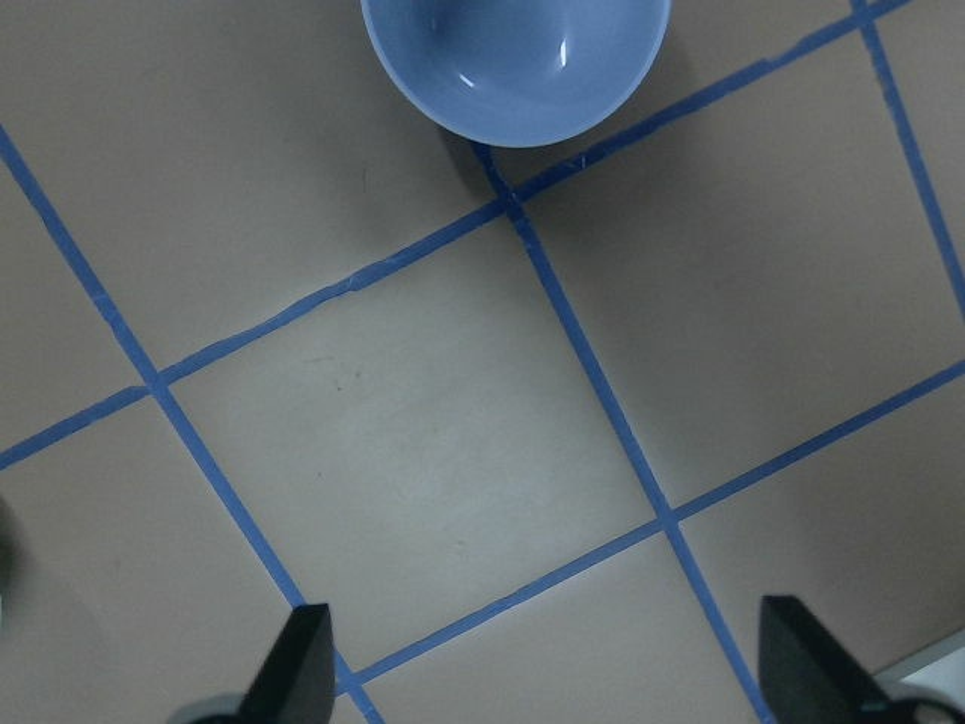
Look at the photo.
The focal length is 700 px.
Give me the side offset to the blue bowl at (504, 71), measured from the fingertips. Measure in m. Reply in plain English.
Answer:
From here, 0.004 meters left.
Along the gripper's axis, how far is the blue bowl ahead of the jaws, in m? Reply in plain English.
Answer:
0.259 meters ahead.
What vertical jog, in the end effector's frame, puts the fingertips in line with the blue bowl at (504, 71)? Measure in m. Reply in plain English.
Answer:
You'd move 0.195 meters up.
